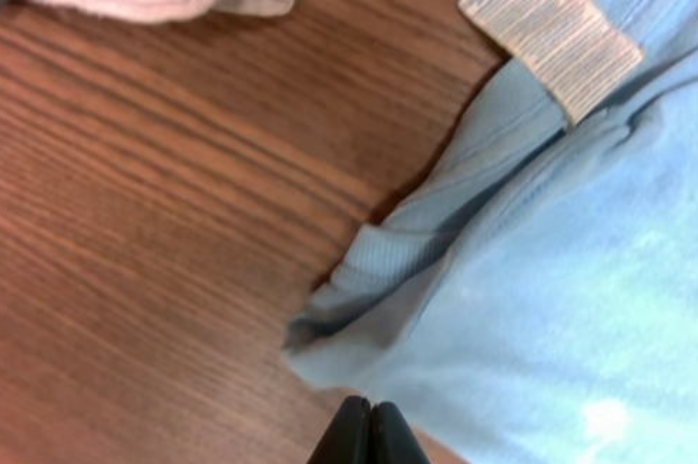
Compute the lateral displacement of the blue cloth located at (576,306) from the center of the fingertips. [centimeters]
6.4 centimeters to the right
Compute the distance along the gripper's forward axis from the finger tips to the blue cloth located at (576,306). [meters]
0.052 meters
